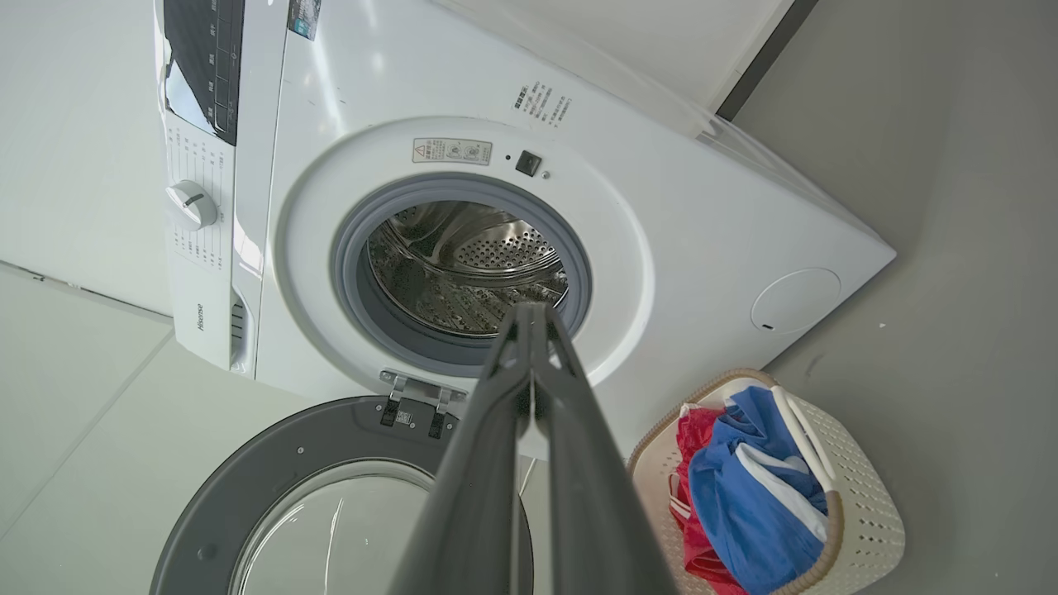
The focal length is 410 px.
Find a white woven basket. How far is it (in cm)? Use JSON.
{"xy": [861, 554], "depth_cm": 35.5}
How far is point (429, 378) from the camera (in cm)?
66.4
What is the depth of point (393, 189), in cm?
45.5
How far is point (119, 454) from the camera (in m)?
1.018
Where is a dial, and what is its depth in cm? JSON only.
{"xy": [188, 203], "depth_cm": 44.7}
